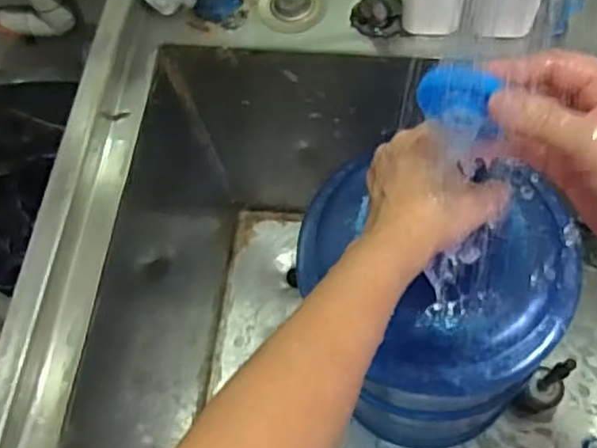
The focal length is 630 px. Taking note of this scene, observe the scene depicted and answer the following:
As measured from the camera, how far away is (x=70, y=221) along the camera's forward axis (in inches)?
22.27

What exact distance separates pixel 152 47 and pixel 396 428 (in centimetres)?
51.7

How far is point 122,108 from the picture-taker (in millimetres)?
633

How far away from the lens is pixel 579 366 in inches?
32.37

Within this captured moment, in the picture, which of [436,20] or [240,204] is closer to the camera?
[436,20]

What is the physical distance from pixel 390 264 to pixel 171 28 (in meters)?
0.411

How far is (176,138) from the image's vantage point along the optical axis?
0.735 meters

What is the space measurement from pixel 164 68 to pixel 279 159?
360 mm

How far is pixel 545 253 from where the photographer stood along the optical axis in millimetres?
520

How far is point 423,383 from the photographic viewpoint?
507 mm

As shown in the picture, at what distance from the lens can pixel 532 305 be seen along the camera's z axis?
1.641ft

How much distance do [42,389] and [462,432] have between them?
1.607ft

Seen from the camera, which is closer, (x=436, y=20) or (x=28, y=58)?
(x=436, y=20)

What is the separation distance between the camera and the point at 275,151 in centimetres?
101.9

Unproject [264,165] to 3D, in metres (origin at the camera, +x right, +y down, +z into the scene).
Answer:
(-0.048, -0.091, 1.008)

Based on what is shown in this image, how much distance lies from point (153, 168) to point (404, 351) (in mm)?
365

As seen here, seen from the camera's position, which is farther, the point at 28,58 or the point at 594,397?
the point at 28,58

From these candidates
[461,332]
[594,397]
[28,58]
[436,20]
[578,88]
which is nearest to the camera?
[578,88]

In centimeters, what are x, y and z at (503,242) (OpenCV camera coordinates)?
(16.8, 1.6, 50.2)

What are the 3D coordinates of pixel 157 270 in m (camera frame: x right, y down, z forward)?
(-0.201, 0.069, 0.965)

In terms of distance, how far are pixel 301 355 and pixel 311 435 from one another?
0.041 meters

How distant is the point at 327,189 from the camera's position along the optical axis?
60.5 cm

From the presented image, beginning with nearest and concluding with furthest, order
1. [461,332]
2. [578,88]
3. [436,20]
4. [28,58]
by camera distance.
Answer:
[578,88]
[461,332]
[436,20]
[28,58]
